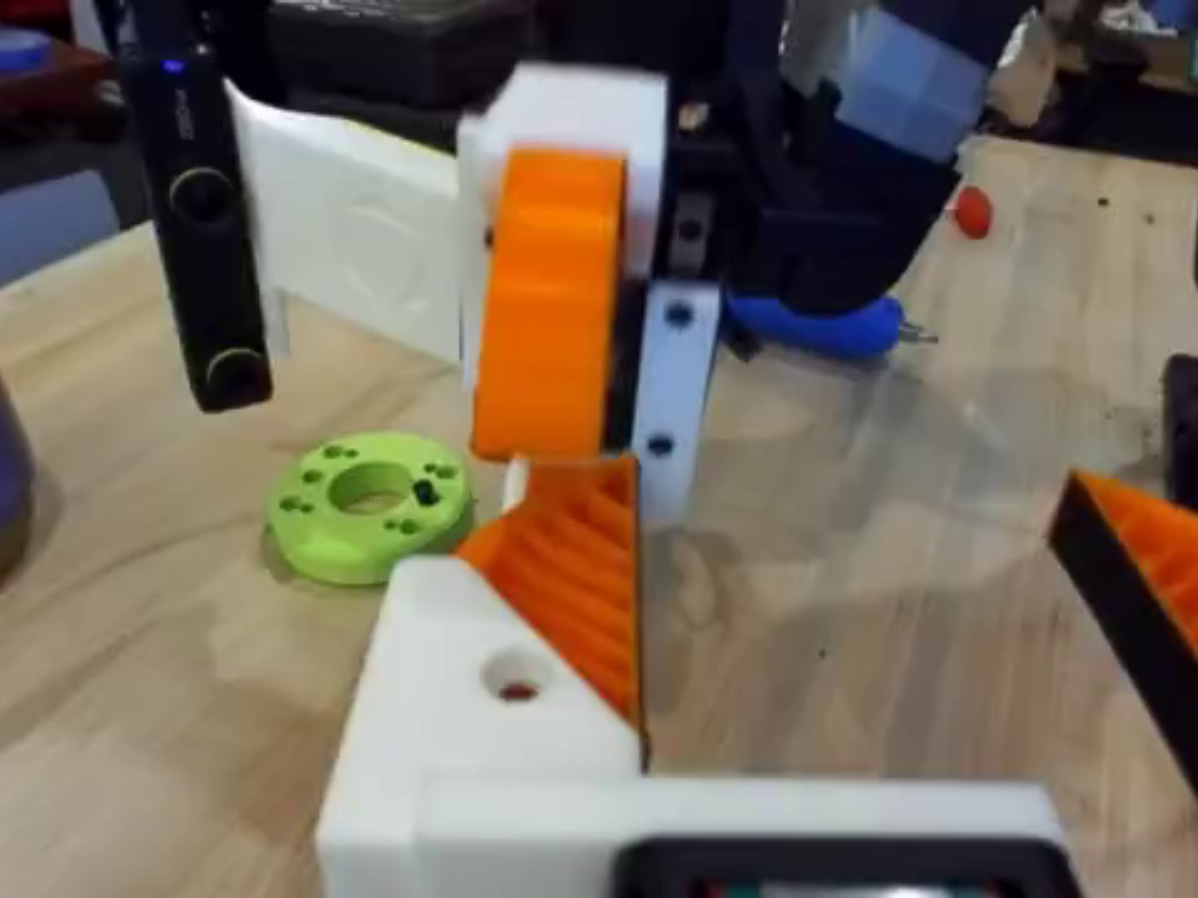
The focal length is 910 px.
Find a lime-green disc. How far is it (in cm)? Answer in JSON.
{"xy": [370, 502], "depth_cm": 42.9}
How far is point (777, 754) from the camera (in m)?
0.329
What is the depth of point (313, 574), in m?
0.384
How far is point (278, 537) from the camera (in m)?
0.387
